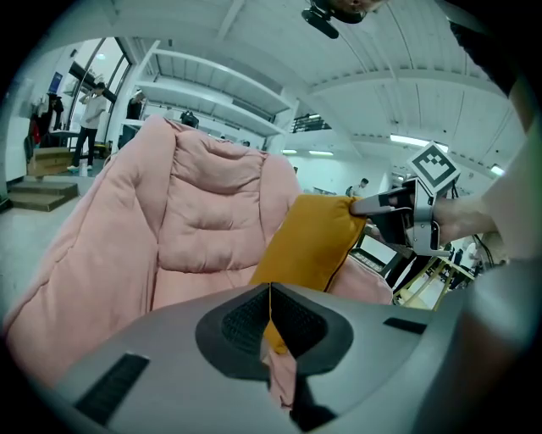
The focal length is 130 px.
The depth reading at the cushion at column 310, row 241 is 0.2 m.
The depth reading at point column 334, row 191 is 4.5 m.
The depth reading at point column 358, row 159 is 3.8 m.
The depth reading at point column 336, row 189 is 4.5 m.
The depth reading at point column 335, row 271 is 0.2 m.
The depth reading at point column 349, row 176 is 4.1 m.
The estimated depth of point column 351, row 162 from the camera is 4.0 m.
